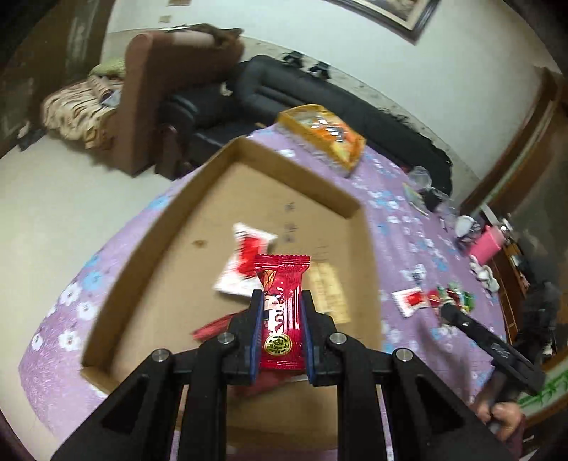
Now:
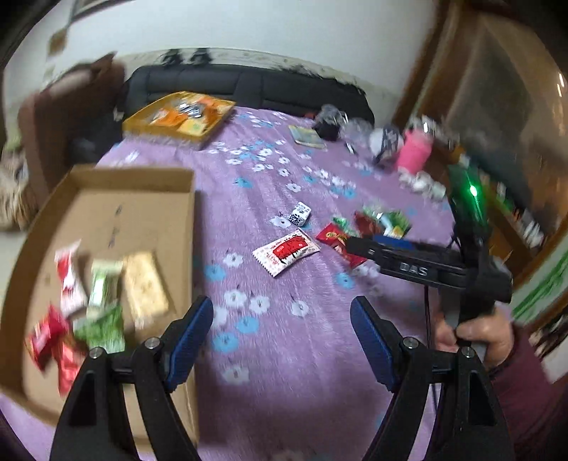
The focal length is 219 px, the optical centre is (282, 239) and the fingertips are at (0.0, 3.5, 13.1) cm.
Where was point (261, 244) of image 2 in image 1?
[398, 289]
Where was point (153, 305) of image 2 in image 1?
[339, 316]
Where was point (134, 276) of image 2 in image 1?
[322, 285]
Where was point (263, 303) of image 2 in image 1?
[397, 335]
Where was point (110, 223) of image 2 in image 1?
[280, 215]
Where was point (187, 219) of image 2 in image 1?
[354, 247]
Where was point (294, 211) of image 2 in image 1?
[418, 270]
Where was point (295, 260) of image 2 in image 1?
[415, 309]
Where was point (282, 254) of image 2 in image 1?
[412, 302]
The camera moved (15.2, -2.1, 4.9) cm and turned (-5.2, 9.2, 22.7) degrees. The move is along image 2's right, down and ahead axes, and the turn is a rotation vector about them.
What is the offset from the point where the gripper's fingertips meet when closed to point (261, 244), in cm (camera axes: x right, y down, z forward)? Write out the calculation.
In image 1: (398, 289)
Lens distortion: too large to triangulate
Estimated depth ≈ 25.2 cm
Right of the camera = (x - centre x) · depth / focal length = (261 - 282) · 25.2 / 219 = -2.4 cm
Down from the camera = (y - centre y) · depth / focal length = (244 - 239) · 25.2 / 219 = 0.6 cm
From the fingertips = (right, down, depth) - fingertips = (-2.4, 0.6, 25.2) - (0.0, 3.5, 13.1) = (-2.4, -2.9, 12.1) cm
Would closing now pinch that exact spot? no
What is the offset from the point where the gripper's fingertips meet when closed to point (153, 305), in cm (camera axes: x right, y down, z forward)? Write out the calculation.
In image 1: (339, 316)
Lens distortion: too large to triangulate
Estimated depth ≈ 15.7 cm
Right of the camera ≈ -11.0 cm
Down from the camera ≈ 5.6 cm
From the fingertips = (right, down, depth) - fingertips = (-11.0, 5.6, 15.7) - (0.0, 3.5, 13.1) = (-11.0, 2.1, 2.6) cm
Would closing now pinch that exact spot? no
